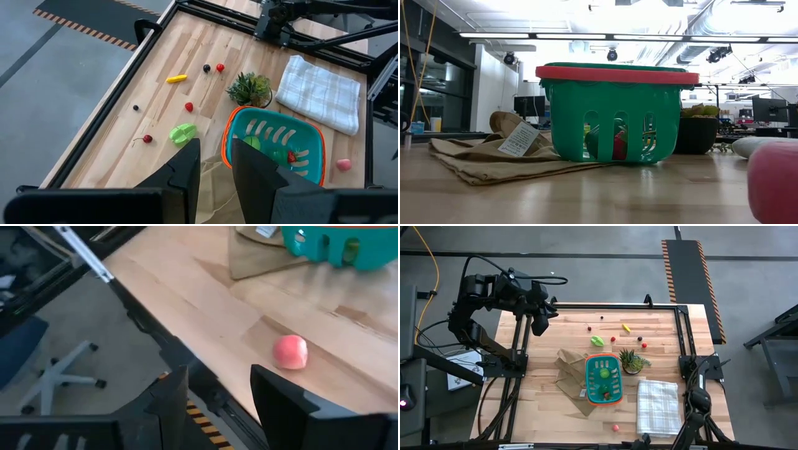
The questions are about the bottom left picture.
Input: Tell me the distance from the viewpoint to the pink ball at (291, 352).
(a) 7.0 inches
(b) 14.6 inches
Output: a
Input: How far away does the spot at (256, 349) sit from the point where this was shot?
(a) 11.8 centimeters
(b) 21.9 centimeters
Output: b
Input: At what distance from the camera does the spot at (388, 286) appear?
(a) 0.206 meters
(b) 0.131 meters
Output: a
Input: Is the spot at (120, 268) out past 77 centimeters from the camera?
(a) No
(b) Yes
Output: a
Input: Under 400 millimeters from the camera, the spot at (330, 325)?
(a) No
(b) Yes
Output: b
